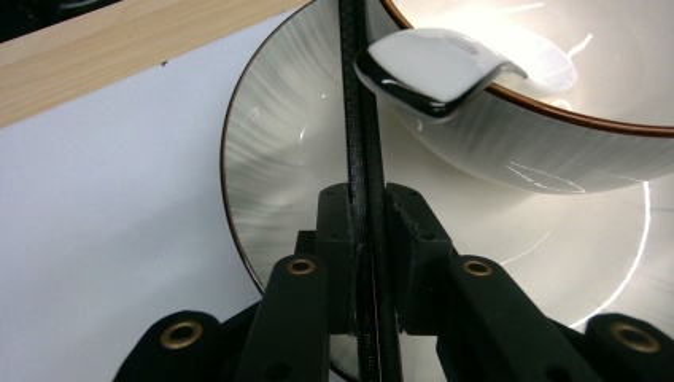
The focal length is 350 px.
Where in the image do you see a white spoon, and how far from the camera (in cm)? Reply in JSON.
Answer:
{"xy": [434, 69], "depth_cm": 5.2}

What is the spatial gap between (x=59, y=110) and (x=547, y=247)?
0.22 metres

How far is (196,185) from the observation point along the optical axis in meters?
0.15

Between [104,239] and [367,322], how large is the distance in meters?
0.12

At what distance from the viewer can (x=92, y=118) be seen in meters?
0.16

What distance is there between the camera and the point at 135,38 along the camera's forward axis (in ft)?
0.71

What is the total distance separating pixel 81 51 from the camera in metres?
0.21

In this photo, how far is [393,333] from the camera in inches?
3.14

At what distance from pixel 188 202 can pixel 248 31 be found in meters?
0.10

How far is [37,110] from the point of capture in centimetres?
19.4

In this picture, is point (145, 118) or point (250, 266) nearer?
point (250, 266)

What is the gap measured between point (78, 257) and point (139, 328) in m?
0.04

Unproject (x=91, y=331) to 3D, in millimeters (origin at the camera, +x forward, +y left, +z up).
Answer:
(122, 88, -50)

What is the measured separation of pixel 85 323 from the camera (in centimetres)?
12.4

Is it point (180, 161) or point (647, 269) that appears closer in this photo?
point (647, 269)

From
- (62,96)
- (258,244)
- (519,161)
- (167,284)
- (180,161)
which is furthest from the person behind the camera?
(62,96)

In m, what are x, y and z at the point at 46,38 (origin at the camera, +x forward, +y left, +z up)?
(0.220, 0.186, 0.098)

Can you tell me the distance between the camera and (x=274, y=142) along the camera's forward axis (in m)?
0.14
